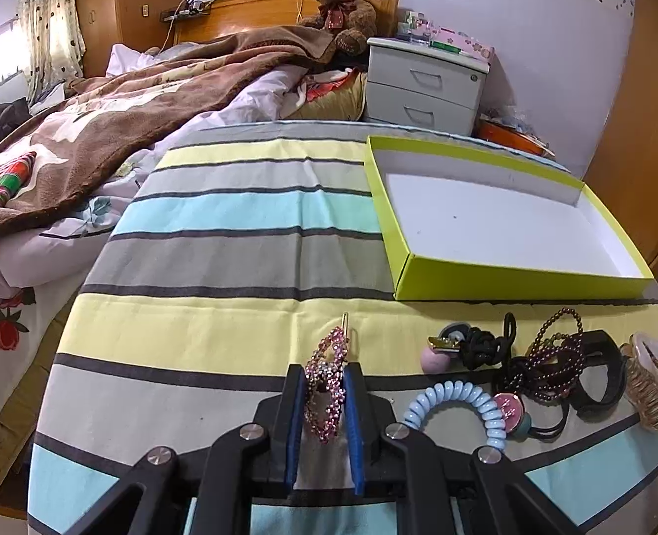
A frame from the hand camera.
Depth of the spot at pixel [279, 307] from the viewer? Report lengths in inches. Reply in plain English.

That's 6.2 in.

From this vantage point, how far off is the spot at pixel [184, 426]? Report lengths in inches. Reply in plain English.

Estimated at 4.4 in.

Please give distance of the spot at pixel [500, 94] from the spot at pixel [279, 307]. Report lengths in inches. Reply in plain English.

Straight line: 56.6 in.

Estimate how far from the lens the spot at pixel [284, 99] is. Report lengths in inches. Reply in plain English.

I'd say 28.4 in.

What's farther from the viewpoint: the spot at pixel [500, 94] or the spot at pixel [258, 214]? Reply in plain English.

The spot at pixel [500, 94] is deeper.

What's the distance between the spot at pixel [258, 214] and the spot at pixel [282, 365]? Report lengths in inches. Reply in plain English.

roughly 4.6 in

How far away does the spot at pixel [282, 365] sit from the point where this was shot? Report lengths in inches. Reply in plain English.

Close to 5.4 in.

